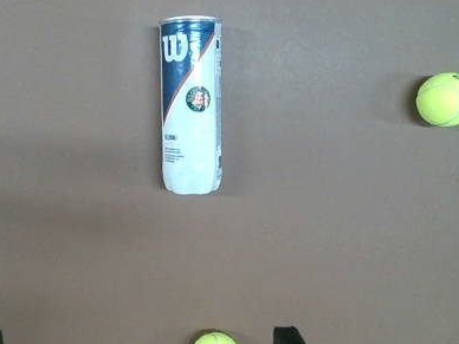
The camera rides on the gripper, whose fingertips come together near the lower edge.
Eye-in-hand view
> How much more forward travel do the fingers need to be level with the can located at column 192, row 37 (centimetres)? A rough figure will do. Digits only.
39
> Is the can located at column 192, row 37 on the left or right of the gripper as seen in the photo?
right
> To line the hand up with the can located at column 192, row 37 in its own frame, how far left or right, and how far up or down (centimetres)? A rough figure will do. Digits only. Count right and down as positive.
4, -17
